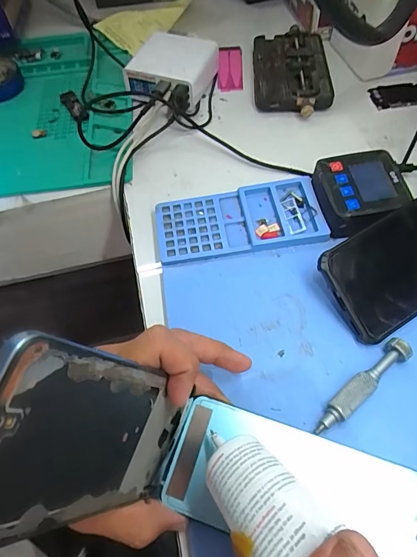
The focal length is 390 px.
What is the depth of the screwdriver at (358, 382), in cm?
27.5
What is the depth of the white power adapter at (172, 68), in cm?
47.5
